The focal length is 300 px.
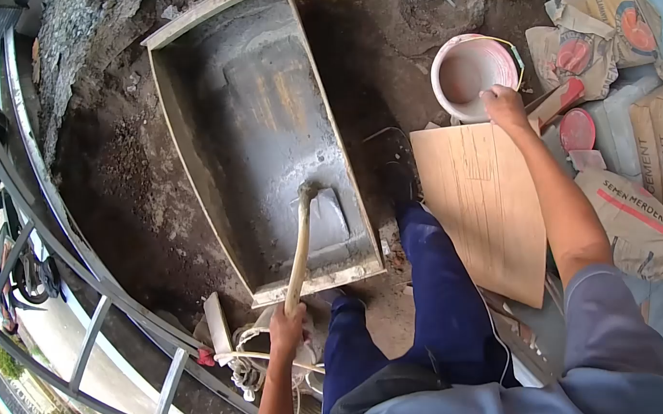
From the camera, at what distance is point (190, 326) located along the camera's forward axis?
4.522 feet

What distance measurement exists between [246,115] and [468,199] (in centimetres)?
79.8

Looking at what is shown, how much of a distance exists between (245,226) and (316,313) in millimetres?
521

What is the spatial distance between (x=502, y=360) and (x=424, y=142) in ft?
2.438

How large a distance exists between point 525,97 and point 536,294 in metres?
0.735

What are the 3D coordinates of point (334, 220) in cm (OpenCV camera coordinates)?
(1.0, 5.1, 108.8)

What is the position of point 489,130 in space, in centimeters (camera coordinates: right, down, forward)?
(41.2, -20.9, 68.7)

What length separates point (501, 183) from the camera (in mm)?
707

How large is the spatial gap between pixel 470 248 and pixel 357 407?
729 millimetres

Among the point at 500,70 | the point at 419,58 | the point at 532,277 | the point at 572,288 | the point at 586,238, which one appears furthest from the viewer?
the point at 419,58

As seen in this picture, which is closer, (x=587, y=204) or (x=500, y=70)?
(x=587, y=204)

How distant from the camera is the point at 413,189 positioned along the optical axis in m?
1.061

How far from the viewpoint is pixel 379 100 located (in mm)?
1009

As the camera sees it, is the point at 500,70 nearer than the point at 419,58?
Yes

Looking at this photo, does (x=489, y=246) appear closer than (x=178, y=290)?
Yes

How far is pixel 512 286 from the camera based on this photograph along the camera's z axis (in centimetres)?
77.6

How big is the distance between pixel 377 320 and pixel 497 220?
2.540 feet

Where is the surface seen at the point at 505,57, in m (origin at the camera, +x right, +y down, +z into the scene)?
(0.521, -0.481, 0.721)

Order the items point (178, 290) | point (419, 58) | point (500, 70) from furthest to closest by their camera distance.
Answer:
point (178, 290) → point (419, 58) → point (500, 70)

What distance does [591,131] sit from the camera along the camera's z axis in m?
0.710

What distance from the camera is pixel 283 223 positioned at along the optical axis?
111.3 cm

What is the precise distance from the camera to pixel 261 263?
3.661 ft

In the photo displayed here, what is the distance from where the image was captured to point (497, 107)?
44.9 centimetres
